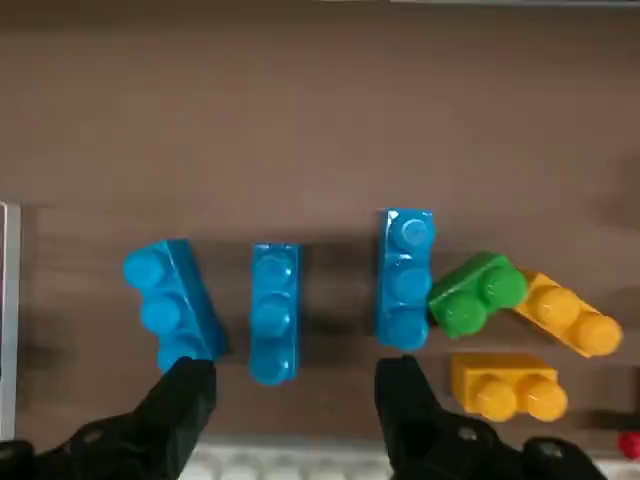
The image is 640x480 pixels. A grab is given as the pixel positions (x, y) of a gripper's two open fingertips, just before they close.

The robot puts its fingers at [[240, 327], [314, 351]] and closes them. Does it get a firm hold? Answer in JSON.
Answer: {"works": true}

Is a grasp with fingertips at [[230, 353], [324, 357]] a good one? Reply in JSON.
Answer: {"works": true}

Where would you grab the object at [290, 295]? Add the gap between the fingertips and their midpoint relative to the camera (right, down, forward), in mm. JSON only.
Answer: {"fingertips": [[243, 306], [313, 306]], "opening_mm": 52, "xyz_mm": [-32, 46, 283]}

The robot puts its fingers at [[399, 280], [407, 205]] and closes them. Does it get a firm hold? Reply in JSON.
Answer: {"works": false, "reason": "finger_hits_object"}

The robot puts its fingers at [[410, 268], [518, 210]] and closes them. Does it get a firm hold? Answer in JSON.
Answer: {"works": false, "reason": "finger_hits_object"}

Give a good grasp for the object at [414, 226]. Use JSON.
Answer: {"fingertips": [[366, 274], [438, 278]]}

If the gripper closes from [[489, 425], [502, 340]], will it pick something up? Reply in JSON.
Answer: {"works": true}

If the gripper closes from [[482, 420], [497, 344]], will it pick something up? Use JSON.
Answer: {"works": true}

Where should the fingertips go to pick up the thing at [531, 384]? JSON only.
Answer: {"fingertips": [[501, 341], [505, 423]]}

